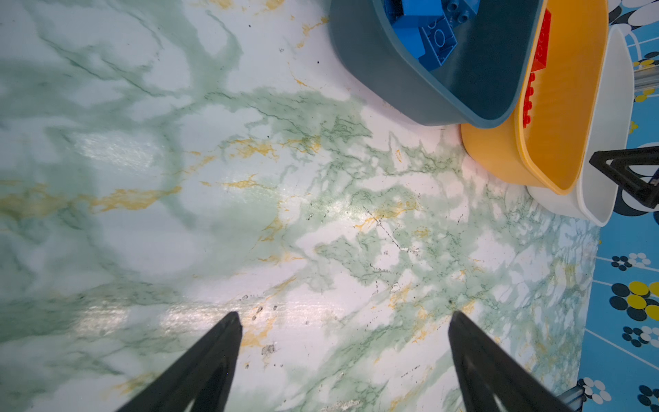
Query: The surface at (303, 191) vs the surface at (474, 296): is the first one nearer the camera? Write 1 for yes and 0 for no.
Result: 1
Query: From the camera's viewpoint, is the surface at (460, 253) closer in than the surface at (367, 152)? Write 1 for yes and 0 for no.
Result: 0
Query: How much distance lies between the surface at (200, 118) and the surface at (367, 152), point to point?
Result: 12.3 centimeters
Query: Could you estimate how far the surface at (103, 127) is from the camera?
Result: 11.7 centimeters
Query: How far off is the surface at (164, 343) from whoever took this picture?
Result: 13.6 centimeters
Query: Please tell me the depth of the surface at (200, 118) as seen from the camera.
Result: 13.7 centimeters
